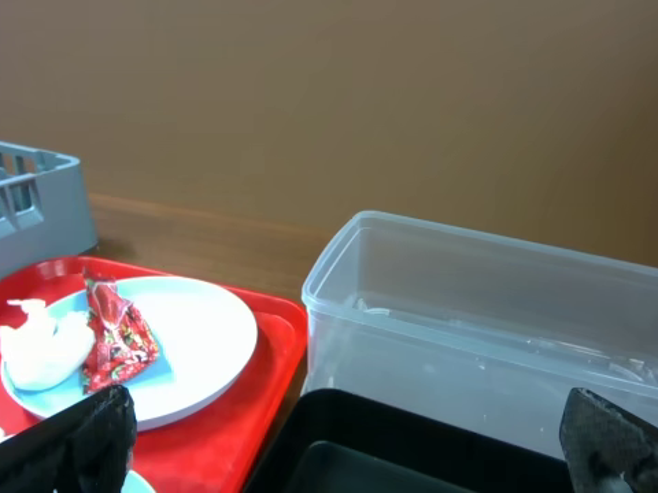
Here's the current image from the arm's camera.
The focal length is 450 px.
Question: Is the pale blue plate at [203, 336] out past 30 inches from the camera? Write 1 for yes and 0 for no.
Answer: 0

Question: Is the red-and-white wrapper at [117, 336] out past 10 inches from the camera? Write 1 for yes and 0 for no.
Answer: 1

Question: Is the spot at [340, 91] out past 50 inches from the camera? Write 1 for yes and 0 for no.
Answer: 0

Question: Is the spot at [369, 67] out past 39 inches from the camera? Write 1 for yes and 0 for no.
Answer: 0

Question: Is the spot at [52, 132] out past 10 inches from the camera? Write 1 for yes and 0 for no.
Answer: 1

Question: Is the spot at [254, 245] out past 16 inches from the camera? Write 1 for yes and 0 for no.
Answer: 1

